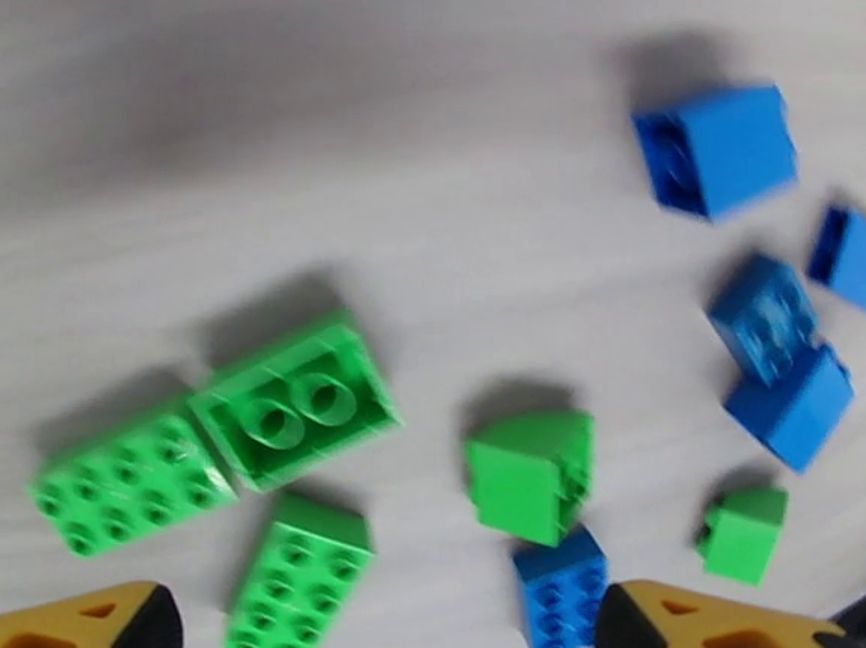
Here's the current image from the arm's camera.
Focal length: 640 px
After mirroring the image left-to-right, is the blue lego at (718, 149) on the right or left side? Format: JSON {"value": "left"}
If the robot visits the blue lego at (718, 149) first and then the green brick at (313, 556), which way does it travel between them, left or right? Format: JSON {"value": "left"}
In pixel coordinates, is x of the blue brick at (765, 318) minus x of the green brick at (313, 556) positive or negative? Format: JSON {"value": "positive"}
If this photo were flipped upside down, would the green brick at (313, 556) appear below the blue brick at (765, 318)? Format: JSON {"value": "no"}
